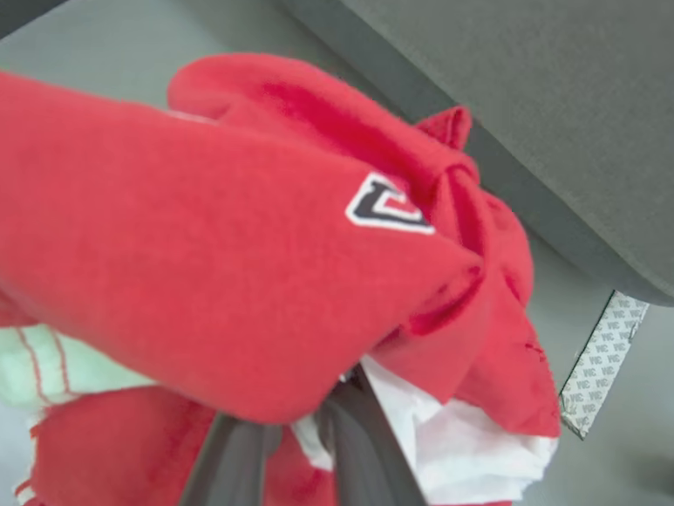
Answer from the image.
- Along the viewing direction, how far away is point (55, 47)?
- 40.5 cm
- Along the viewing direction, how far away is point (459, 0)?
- 30.3 cm
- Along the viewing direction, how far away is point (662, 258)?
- 33.3 cm
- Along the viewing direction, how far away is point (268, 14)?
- 48.3 cm
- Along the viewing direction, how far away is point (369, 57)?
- 38.5 cm
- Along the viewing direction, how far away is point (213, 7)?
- 47.7 cm
